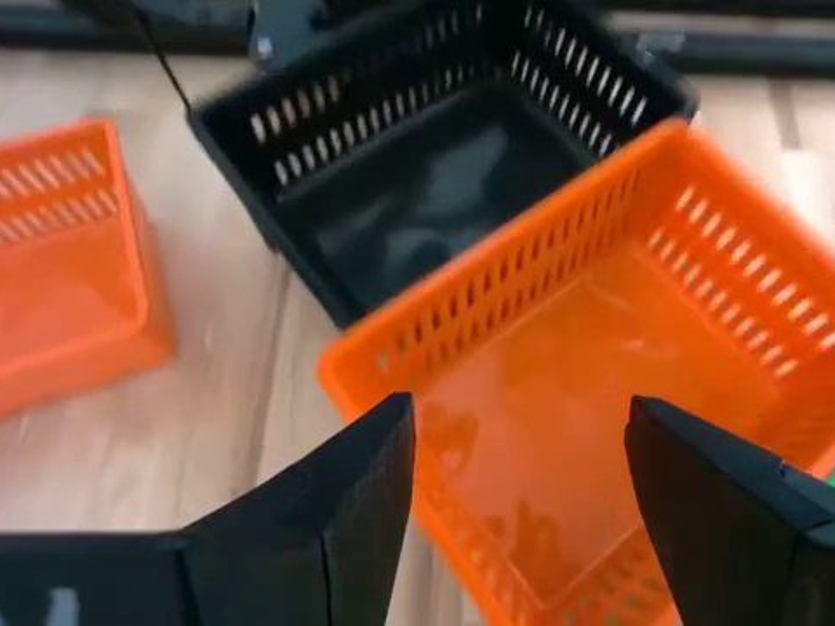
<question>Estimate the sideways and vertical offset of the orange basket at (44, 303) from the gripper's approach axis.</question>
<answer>left: 23.2 cm, down: 3.8 cm</answer>
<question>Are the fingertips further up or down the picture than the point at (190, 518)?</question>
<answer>up</answer>
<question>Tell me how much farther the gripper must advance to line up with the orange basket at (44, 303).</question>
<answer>17.5 cm</answer>
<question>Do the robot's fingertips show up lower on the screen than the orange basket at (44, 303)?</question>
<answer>yes</answer>
